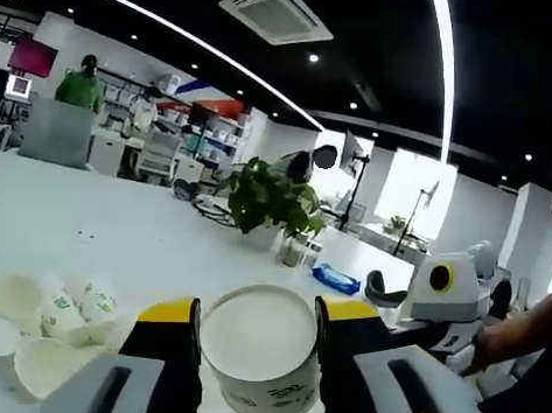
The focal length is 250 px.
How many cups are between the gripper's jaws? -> One.
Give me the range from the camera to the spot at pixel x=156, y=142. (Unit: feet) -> Looks like 8.9 ft.
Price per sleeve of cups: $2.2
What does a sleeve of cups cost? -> A sleeve of cups costs $2.2.
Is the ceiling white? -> No, it's black.
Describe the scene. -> A gripper with black and yellow jaws holds a pale paper cup over a large white table, with more cups lying to the left. A leafy green plant and a blue packet sit further back on the table. Behind them is an office with people, shelves, bright windows and a dark ceiling with strip lights.
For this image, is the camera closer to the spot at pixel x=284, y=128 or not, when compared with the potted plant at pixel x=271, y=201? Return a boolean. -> False
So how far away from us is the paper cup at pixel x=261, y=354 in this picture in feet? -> The camera is 0.3 ft from the paper cup at pixel x=261, y=354.
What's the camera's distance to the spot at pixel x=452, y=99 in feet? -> The depth is 7.1 ft.
